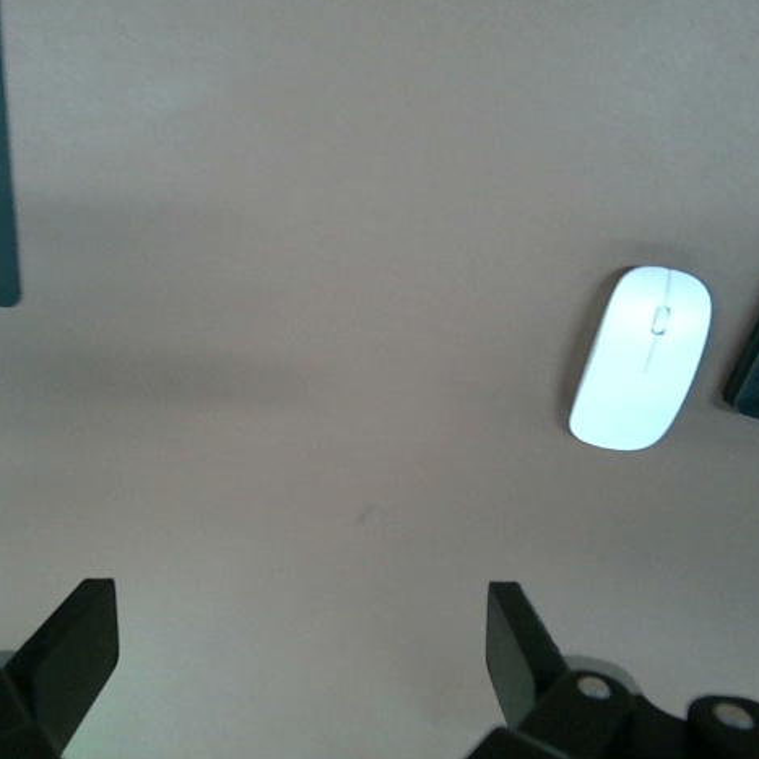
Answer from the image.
Compared with the jaws, is the mouse on the left or the right? right
For the mouse, give the up-or-down offset from the gripper's boresight in the wrist image. Answer in cm. Just the number. Use signs: + is down. -6.4
How far must you still advance to be level with the mouse? Answer in cm. Just the number. 18.9
